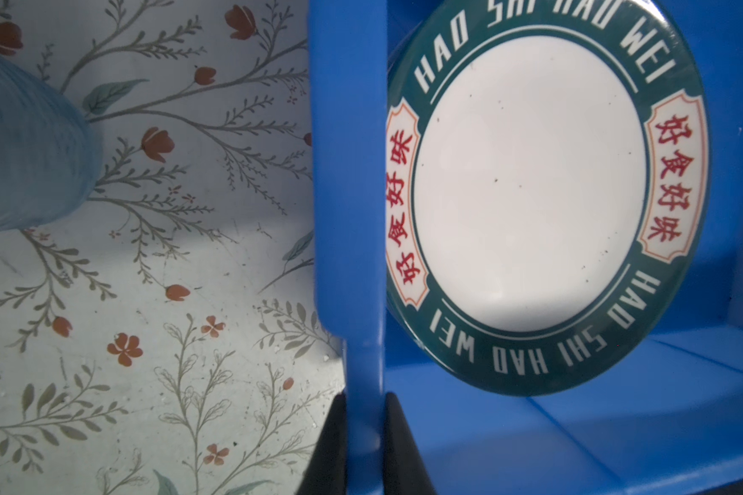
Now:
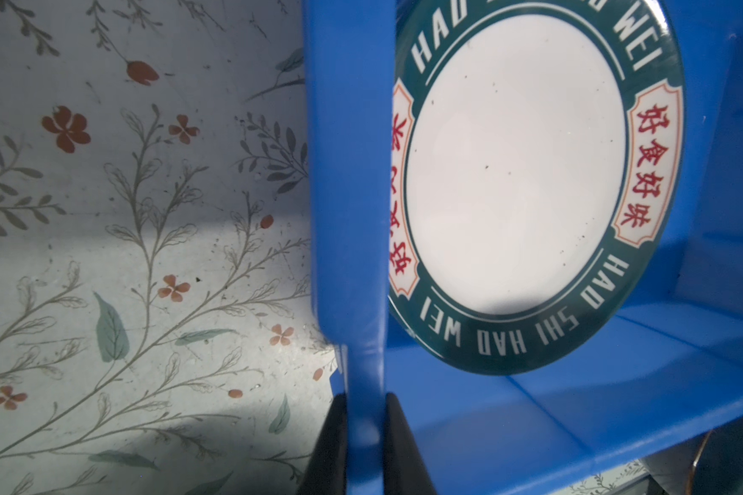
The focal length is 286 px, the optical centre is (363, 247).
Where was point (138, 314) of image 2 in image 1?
[189, 481]
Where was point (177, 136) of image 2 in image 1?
[207, 333]
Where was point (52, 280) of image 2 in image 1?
[121, 466]
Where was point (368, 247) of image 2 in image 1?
moved
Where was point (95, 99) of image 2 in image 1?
[144, 321]
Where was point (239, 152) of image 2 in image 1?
[258, 333]
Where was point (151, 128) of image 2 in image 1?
[187, 332]
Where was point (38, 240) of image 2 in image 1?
[109, 437]
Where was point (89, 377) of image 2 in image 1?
out of view
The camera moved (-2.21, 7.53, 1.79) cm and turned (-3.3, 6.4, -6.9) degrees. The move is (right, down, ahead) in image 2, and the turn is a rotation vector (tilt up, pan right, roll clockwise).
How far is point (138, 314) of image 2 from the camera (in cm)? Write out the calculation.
Match in image 1: (189, 481)
Lens distortion: small, but non-square pixels can throw off triangulation
Estimated depth: about 14.8 cm
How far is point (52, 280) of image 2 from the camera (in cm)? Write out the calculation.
Match in image 1: (121, 466)
Lens distortion: small, but non-square pixels can throw off triangulation
Estimated depth: about 13.5 cm
